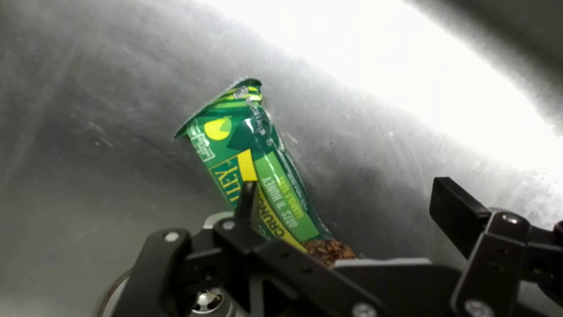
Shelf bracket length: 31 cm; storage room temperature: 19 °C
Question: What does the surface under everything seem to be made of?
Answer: It seems to be made of smooth, scuffed metal.

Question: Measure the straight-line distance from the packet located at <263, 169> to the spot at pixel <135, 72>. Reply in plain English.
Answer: As the crow flies, the packet located at <263, 169> to the spot at pixel <135, 72> is 89 millimeters.

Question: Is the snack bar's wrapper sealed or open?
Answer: Open at one end

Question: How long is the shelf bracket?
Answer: 31 cm

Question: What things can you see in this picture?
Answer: A green snack wrapper, a metal surface and black gripper parts

